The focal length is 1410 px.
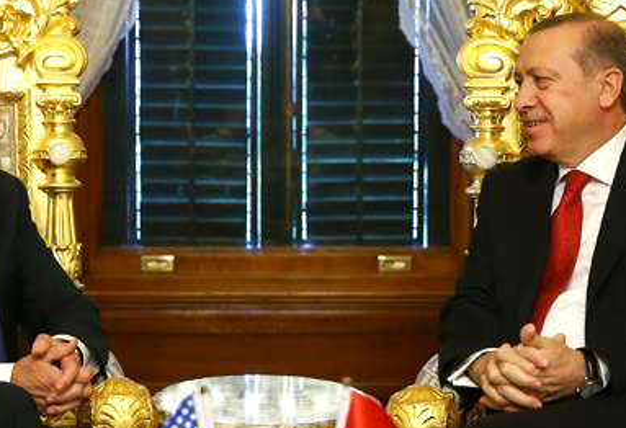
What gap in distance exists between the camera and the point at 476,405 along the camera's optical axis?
292 cm

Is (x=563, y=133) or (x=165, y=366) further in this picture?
(x=165, y=366)

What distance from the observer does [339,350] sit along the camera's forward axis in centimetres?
482

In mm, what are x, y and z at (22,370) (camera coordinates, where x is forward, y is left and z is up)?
(2552, 527, -283)

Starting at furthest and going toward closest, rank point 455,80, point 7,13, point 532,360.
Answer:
point 455,80
point 7,13
point 532,360

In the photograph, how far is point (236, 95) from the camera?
16.1 ft

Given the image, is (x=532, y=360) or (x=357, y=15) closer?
(x=532, y=360)

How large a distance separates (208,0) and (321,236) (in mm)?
911

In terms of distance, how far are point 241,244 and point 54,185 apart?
1883 millimetres

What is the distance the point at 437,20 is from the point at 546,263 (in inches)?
78.2

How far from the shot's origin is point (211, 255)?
4883mm

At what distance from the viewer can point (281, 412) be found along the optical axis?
2.92m

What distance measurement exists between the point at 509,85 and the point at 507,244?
0.43 meters

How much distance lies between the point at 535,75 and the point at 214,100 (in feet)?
7.39

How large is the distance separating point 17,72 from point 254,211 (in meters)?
1.92

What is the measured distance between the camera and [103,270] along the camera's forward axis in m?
4.89

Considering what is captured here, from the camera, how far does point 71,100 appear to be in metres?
3.12

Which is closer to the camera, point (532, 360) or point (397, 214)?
point (532, 360)

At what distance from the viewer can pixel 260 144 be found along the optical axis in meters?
4.94

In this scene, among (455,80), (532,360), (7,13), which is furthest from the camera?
(455,80)

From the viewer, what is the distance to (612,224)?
2.73m

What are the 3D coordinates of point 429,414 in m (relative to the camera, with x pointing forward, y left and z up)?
(2.55, -0.21, -0.36)

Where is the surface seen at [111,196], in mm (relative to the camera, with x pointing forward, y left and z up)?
(4954, 707, 60)
